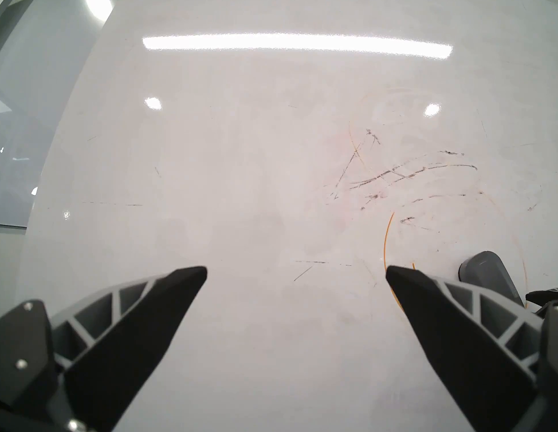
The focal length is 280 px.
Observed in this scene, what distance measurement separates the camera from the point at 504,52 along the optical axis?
0.430 meters

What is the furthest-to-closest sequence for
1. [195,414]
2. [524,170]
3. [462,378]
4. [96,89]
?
[96,89]
[524,170]
[195,414]
[462,378]

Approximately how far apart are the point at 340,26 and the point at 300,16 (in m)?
0.075

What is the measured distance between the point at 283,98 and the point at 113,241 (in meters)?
0.312

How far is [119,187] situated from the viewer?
1.240 feet

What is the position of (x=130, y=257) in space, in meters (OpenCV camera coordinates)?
(-0.190, 0.053, 0.352)

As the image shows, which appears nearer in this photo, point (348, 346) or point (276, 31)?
point (348, 346)

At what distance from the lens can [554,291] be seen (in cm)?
27.0

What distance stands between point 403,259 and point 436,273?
0.151 feet

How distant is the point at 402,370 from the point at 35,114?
2.307 ft

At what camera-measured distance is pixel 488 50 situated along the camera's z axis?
432mm

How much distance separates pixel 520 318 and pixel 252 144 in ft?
1.204

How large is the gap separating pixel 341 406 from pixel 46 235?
1.450ft

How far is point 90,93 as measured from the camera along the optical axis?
0.424 m

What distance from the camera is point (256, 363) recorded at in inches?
12.42

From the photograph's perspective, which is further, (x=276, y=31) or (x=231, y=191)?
(x=276, y=31)

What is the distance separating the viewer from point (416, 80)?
1.359ft

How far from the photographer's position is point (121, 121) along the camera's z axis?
1.333ft

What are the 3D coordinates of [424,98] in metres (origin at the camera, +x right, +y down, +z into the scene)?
(0.231, -0.186, 0.405)

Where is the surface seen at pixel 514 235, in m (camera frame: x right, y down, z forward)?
(0.329, 0.031, 0.342)

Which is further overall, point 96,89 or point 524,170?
point 96,89

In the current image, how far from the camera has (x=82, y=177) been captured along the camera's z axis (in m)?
0.383

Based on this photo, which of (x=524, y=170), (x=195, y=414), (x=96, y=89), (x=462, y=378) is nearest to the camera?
(x=462, y=378)
